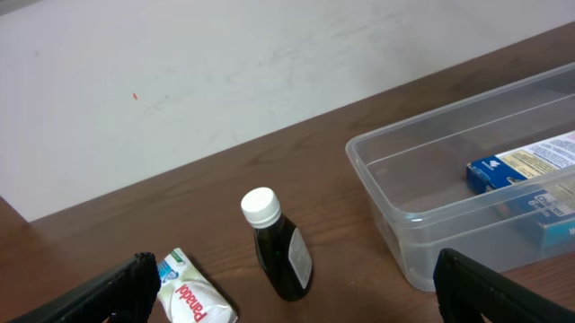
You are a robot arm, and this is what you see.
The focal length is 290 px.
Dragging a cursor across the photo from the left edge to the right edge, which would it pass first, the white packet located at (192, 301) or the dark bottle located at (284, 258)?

the white packet

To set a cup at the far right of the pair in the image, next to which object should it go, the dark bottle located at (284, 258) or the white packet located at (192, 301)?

the dark bottle

